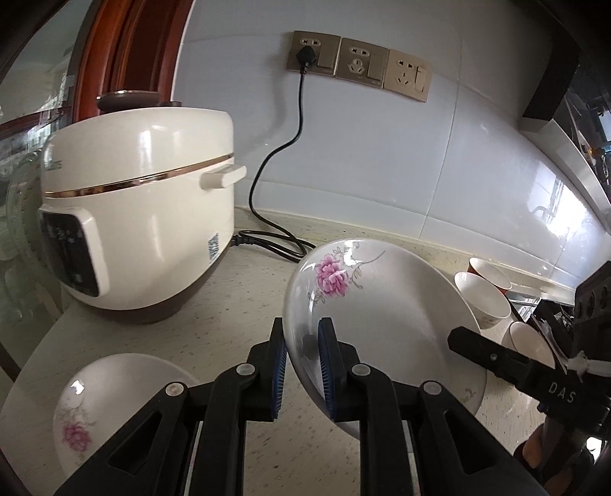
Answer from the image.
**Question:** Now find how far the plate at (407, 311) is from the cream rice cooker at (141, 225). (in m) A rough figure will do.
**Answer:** 0.23 m

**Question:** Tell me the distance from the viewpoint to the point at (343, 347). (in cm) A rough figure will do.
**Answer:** 9 cm

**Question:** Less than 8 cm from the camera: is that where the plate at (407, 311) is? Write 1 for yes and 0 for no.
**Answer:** 0

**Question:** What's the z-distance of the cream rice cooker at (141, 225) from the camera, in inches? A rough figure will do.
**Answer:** 6 in

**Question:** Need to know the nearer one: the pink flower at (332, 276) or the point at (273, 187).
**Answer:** the pink flower at (332, 276)

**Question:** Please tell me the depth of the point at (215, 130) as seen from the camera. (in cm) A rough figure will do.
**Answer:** 20 cm

